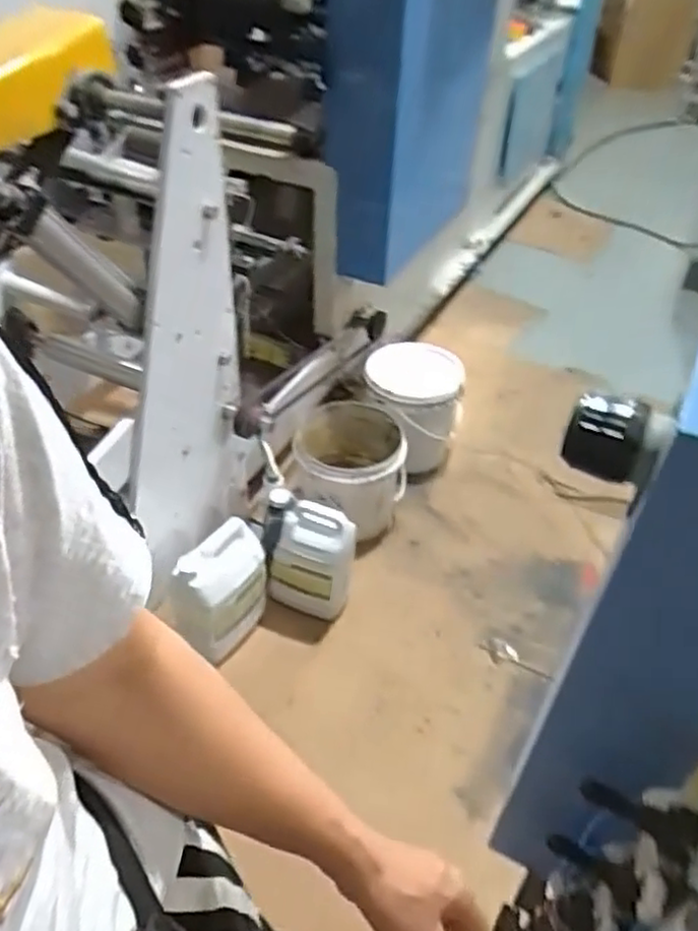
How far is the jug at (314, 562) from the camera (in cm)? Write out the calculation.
Edges: (308, 500), (308, 615)
Actual size ≈ 25.6 cm
Size in pixels = 615 - 500 = 115 px
Focal length ≈ 690 px
Distance = focal length × actual size / size in pixels = 690 × 25.6 / 115 = 153.6 cm
